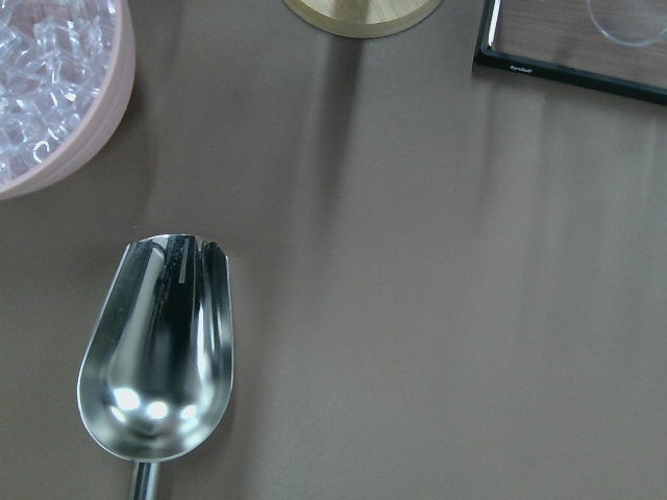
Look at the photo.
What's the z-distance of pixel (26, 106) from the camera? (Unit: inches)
11.7 inches

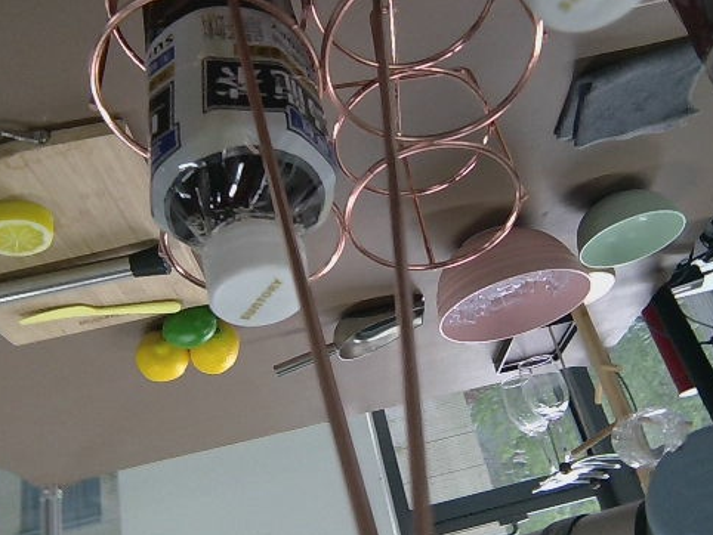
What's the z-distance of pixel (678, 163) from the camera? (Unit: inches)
28.3 inches

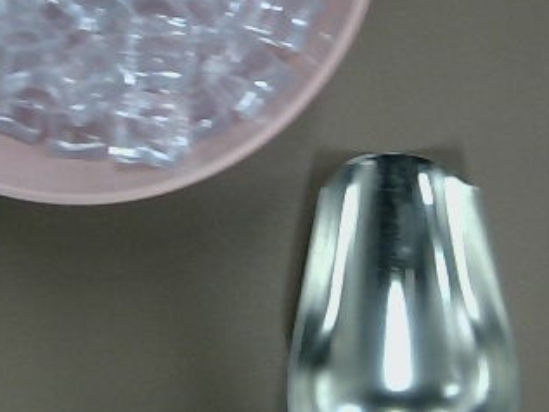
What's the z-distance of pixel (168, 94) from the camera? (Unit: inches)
11.7 inches

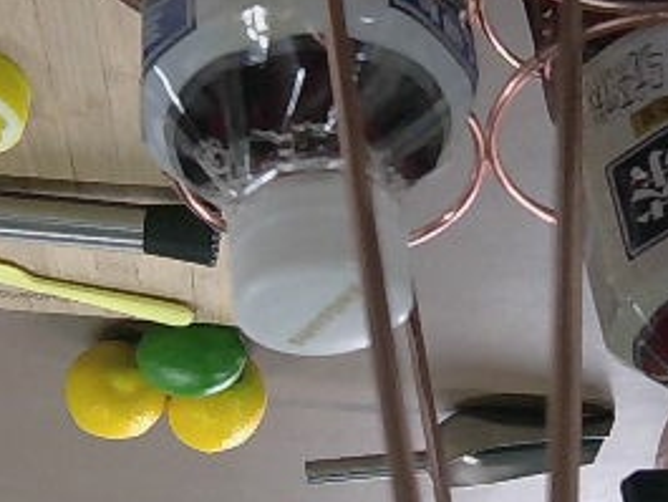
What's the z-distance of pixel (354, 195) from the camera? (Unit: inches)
8.5 inches

